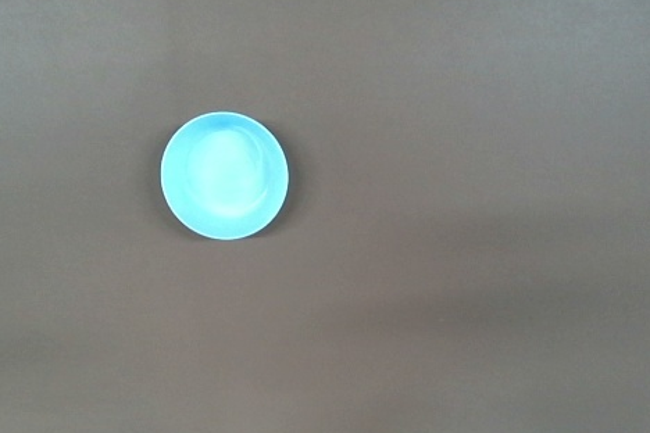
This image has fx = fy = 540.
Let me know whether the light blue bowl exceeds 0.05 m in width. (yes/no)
yes
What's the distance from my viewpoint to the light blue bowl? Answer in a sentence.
Measured from the camera, the light blue bowl is 0.544 m away.
